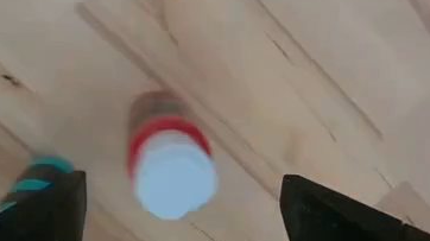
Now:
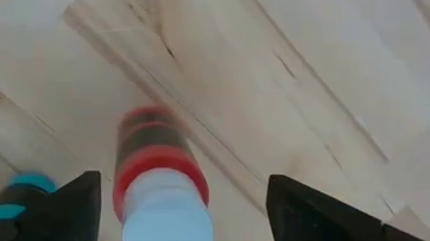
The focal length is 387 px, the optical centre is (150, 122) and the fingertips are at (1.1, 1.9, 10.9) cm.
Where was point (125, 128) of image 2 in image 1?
[134, 111]
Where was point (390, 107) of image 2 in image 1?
[381, 85]
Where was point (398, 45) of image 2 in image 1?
[385, 27]
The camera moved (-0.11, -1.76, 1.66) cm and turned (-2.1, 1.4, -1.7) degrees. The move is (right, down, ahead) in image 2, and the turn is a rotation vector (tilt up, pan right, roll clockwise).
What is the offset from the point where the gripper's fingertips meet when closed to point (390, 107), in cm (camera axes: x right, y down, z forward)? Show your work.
Match in image 1: (381, 85)
Lens distortion: small
Corrected for the turn = (381, 85) rotated by (2.1, -1.4, 1.7) degrees = (370, 78)
Parallax in y = 78 − 107 = -29 px
Pixels from centre = 78 − 122 = -44 px
Depth = (focal length × move down − pixels from centre × move ahead) ÷ parallax = (387 × (-1.76) − (-44) × 1.66) ÷ (-29) = (-681.12 − (-73.04)) ÷ (-29) = -608.08 ÷ (-29) = 21.0 cm
Right of the camera ≈ 13.2 cm
Down from the camera ≈ -0.8 cm
From the fingertips = (right, down, depth) − fingertips = (13.2, -0.8, 21.0) − (1.1, 1.9, 10.9) = (12.1, -2.7, 10.1) cm
Between the fingers? no
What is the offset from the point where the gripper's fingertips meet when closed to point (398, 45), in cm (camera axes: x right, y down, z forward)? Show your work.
Match in image 1: (385, 27)
Lens distortion: small
Corrected for the turn = (385, 27) rotated by (2.1, -1.4, 1.7) degrees = (377, 20)
Parallax in y = 20 − 45 = -25 px
Pixels from centre = 20 − 122 = -102 px
Depth = (focal length × move down − pixels from centre × move ahead) ÷ parallax = (387 × (-1.76) − (-102) × 1.66) ÷ (-25) = (-681.12 − (-169.32)) ÷ (-25) = -511.8 ÷ (-25) = 20.5 cm
Right of the camera ≈ 13.3 cm
Down from the camera ≈ -4.1 cm
From the fingertips = (right, down, depth) − fingertips = (13.3, -4.1, 20.5) − (1.1, 1.9, 10.9) = (12.2, -6.0, 9.6) cm
Between the fingers? no
